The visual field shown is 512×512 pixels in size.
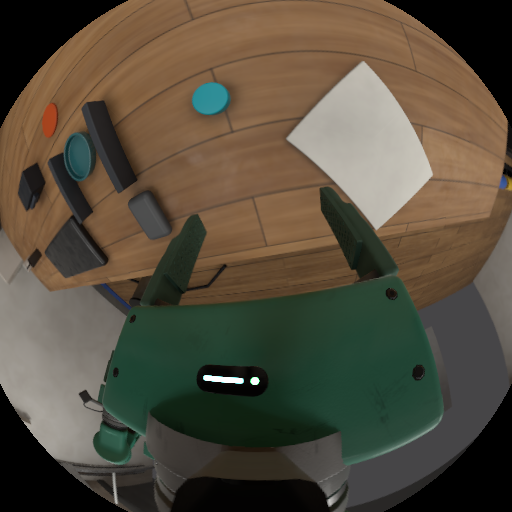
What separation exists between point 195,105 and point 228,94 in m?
0.048

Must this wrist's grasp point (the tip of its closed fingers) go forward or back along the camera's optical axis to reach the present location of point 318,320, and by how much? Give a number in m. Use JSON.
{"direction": "back", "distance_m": 0.100}

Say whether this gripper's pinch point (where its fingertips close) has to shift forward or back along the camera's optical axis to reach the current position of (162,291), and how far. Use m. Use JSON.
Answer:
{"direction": "back", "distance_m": 0.051}

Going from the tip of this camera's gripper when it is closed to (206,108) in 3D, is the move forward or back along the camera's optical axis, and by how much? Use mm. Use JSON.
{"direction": "forward", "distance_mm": 27}

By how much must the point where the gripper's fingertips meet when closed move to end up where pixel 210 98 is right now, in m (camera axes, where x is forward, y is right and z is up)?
(0.017, -0.064, 0.174)

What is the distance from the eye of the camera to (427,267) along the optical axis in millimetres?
1520

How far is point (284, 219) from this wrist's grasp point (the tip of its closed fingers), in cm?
19.7

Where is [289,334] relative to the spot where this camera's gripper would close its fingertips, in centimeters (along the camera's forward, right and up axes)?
(-10.1, 0.6, -5.9)

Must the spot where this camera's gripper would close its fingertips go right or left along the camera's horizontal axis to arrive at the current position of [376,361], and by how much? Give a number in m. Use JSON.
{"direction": "right", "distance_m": 0.026}

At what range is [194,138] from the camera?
22.0 cm

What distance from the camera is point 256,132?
8.55 inches

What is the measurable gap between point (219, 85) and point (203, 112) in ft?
0.151

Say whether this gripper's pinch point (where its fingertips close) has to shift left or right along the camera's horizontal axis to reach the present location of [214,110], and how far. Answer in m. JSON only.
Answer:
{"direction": "left", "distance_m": 0.059}

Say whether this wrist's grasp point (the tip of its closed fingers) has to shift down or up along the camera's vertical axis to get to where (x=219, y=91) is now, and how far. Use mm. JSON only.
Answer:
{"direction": "up", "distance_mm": 181}

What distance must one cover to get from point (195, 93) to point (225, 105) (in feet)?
0.159

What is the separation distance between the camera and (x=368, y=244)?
0.069 meters

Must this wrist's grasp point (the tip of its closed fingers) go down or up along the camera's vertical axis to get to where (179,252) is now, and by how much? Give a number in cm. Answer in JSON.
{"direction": "down", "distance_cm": 3.6}

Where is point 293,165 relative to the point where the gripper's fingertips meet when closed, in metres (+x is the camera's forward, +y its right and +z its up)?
(0.112, 0.060, 0.111)

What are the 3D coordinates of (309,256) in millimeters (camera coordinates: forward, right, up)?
(1434, 460, -4)

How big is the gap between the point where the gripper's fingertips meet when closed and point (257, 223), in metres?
0.196
